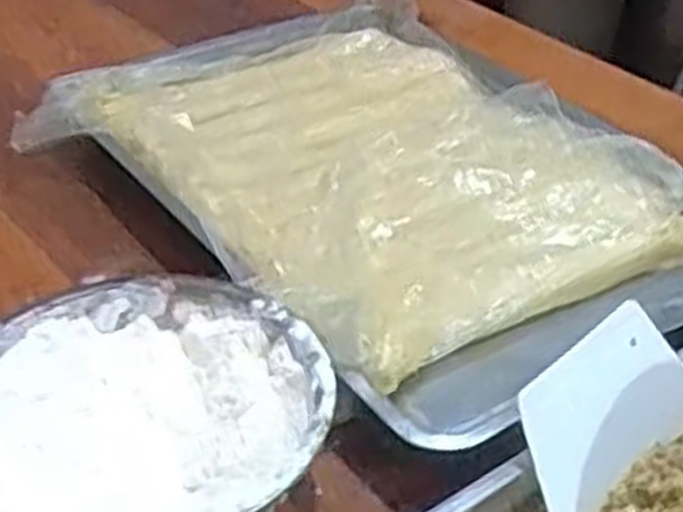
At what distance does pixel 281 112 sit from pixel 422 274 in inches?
12.61

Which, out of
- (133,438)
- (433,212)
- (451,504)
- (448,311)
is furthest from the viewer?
(433,212)

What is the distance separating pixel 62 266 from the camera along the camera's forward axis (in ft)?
3.021

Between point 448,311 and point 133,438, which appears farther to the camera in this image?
point 448,311

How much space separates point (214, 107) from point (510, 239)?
0.359 metres

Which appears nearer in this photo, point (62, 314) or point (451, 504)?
point (451, 504)

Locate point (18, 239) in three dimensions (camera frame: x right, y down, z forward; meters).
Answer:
(-0.281, -0.014, 0.914)

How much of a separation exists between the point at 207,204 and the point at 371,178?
14.5cm

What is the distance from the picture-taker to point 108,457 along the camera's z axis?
0.634m

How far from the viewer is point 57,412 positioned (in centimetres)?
64.1

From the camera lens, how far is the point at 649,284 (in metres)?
0.805

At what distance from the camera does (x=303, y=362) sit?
2.087 ft

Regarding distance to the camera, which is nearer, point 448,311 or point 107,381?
point 107,381

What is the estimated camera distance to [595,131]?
0.910 metres

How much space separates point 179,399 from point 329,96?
0.427 metres

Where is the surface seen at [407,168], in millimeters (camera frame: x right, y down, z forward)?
(60, -78, 903)

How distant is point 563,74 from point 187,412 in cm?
75.7

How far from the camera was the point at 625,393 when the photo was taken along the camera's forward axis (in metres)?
0.631

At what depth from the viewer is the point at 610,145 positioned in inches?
34.60

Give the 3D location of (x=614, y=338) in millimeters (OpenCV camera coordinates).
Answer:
(173, 52, 630)

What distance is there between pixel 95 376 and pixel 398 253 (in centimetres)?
24.0

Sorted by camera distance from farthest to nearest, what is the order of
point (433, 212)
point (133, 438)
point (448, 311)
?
point (433, 212) > point (448, 311) > point (133, 438)

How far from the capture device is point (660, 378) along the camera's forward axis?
0.642 m
